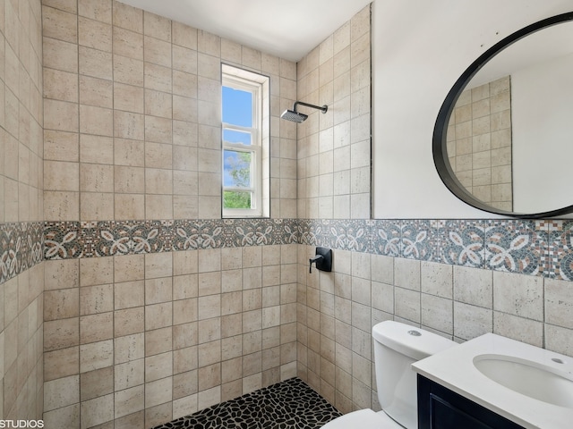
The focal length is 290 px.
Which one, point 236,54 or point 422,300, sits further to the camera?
point 236,54

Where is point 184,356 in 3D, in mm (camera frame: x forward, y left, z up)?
(1898, 668, -933)

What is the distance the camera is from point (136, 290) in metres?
1.76

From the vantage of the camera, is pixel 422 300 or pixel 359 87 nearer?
pixel 422 300

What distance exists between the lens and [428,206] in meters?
1.42

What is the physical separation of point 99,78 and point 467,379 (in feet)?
7.27

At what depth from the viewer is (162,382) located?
1825mm

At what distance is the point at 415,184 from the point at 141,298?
171 centimetres

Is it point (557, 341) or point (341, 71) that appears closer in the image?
point (557, 341)

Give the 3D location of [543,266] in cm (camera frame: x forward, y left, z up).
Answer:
(105, -93, -19)

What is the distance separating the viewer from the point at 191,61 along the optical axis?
1942mm

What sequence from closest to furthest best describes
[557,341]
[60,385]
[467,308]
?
[557,341], [467,308], [60,385]

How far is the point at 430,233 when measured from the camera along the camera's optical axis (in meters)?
1.40

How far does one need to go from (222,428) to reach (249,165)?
5.88 feet

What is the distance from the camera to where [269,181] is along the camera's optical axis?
2248mm

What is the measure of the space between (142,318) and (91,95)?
1.35 m

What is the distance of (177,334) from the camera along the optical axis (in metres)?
1.88

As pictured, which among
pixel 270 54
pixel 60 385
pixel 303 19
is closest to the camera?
pixel 60 385

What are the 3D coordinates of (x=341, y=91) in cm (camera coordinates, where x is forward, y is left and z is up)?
(195, -37, 83)

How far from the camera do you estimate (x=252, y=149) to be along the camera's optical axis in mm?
2299

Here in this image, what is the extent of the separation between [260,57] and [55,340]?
2253 mm

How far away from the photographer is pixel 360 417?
1284mm

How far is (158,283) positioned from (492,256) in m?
1.79
